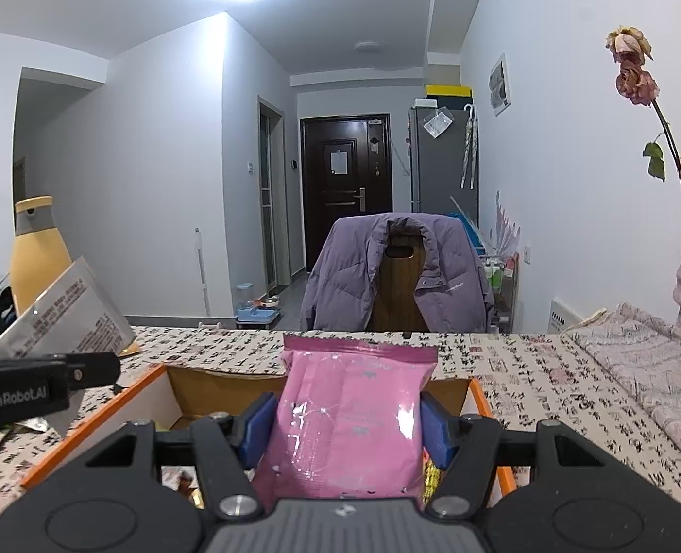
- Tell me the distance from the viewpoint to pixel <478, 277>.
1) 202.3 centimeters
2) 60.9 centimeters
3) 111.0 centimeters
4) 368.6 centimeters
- 3
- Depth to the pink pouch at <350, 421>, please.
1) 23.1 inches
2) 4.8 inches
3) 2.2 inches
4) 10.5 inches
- 2
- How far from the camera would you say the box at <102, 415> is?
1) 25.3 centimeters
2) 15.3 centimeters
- 1
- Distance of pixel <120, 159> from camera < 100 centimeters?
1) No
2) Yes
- 1
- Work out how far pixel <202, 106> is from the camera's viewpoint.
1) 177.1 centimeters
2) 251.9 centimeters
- 2
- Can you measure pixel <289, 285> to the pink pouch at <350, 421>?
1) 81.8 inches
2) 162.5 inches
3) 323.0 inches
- 2
